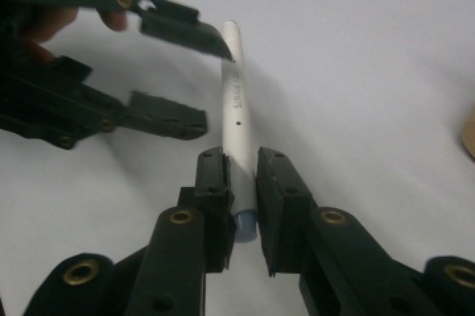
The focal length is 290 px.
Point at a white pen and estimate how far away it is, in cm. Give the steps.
Position in the image: (236, 129)
Edges: (223, 133), (250, 130)
Apparent size = √((250 - 223)² + (133 - 130)²) = 27 px
Real size ≈ 1.0 cm
Distance from the camera = focal length × real size / apparent size = 290 × 1.0 / 27 = 10.7 cm
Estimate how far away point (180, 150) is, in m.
0.21
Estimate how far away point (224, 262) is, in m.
0.08
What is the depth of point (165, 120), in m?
0.14
